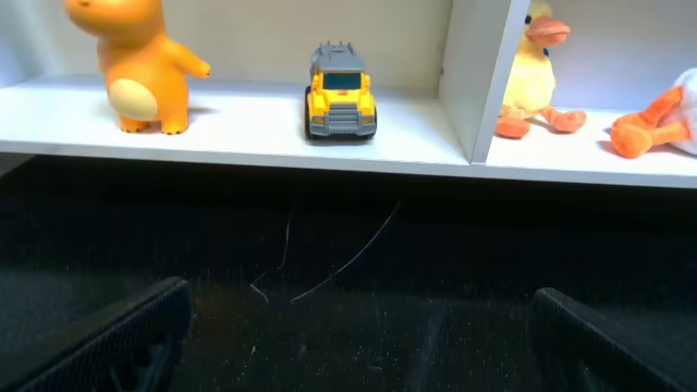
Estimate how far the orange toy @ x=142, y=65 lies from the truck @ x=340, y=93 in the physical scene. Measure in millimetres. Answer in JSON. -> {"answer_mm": 164}
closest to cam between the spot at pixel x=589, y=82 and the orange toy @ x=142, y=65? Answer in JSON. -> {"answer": "orange toy @ x=142, y=65"}
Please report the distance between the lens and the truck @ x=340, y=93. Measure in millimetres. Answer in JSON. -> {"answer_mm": 295}
